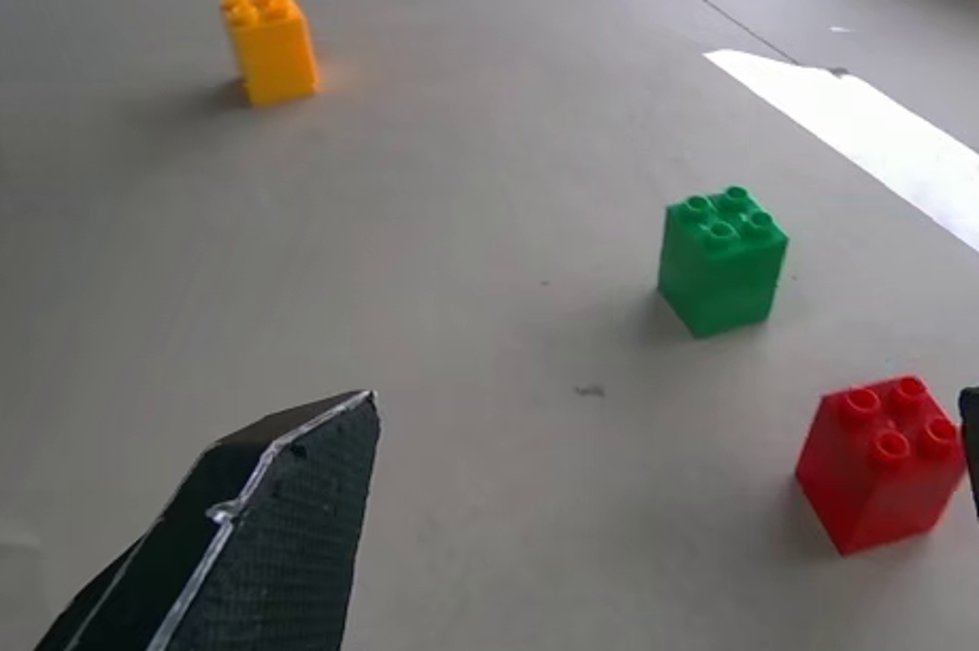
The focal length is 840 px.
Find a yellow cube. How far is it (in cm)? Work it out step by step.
Position in the image: (269, 32)
Endpoints: (234, 52), (306, 34)
Size in the image = √((306 − 234)² + (52 − 34)²) = 74 px
Actual size ≈ 3.2 cm
Distance = focal length × actual size ÷ size in the image = 840 × 3.2 ÷ 74 = 36.3 cm
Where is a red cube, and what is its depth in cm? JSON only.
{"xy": [880, 469], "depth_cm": 21.2}
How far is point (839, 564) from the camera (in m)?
0.229
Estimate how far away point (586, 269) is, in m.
0.317
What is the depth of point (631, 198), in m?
0.349
